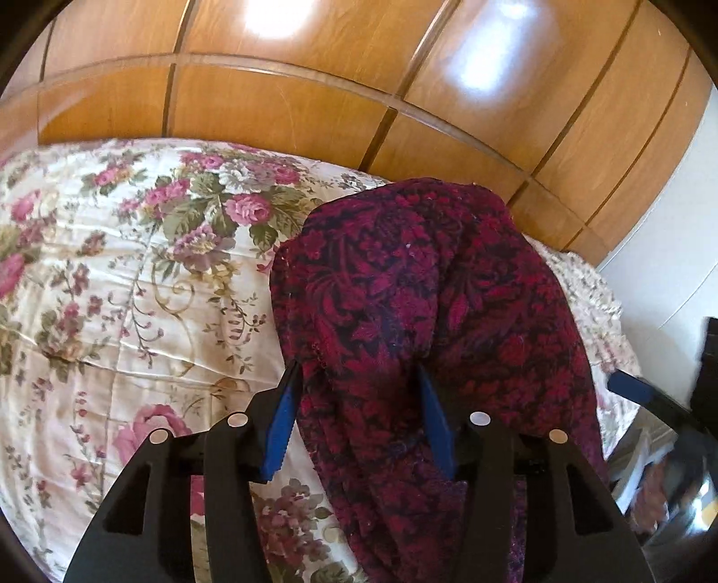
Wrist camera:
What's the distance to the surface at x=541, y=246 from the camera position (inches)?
~26.8 in

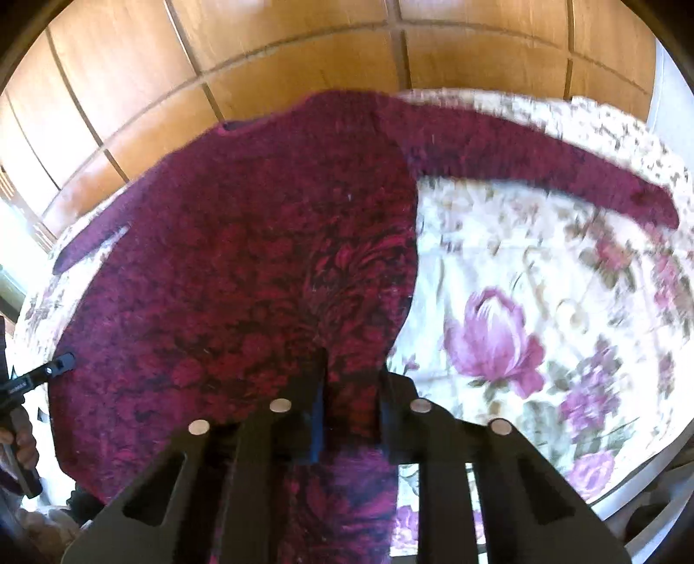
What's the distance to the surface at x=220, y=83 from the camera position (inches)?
~14.5 in

